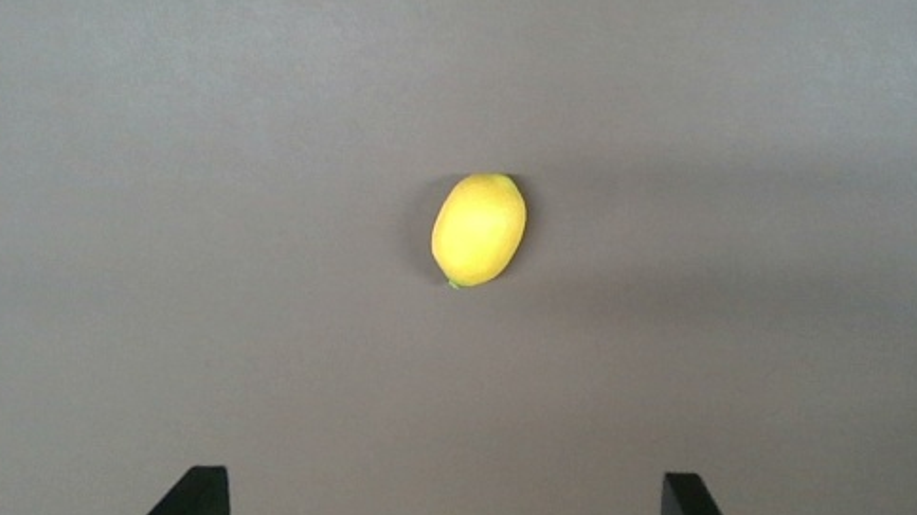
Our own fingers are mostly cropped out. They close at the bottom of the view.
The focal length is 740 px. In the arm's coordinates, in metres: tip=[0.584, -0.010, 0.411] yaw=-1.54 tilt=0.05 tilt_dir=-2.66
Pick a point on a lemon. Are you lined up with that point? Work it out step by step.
Lemon: at (480, 222)
Where the gripper would land: (467, 251)
Error right in the image: about 0.010 m
Error up in the image: about 0.021 m
Image right, in the arm's axes = (cos(yaw), sin(yaw)) = (cos(-1.54), sin(-1.54)) = (0.031, -1.000)
Image up, in the arm's axes = (-sin(yaw), cos(yaw)) = (1.000, 0.031)
Move = error right * image right + error up * image up = 0.010 * (0.031, -1.000) + 0.021 * (1.000, 0.031) = (0.021, -0.009) m
Target = tip + move = (0.584, -0.010) + (0.021, -0.009) = (0.605, -0.019) m
Distance to move = sqrt(0.021^2 + (-0.009)^2) = 0.023 m
Lined up (within 0.02 m)? 0.023 >= 0.02, so no
